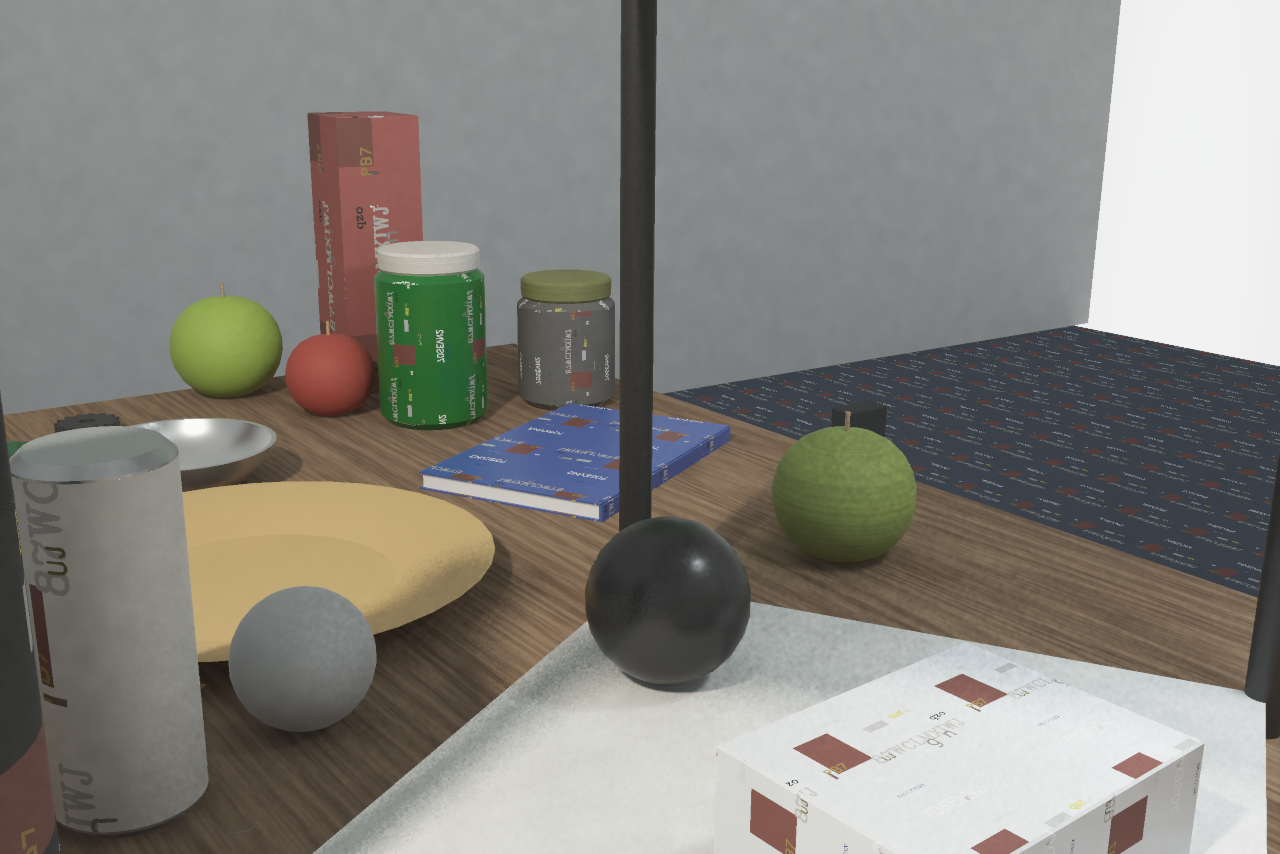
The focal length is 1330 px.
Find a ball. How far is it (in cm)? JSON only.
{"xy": [667, 600], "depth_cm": 49.9}
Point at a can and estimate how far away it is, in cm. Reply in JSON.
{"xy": [112, 627], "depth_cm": 43.0}
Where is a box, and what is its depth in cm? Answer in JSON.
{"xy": [360, 210], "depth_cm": 99.8}
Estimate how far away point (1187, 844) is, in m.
0.41
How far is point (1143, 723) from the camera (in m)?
0.41
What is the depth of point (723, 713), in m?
0.51
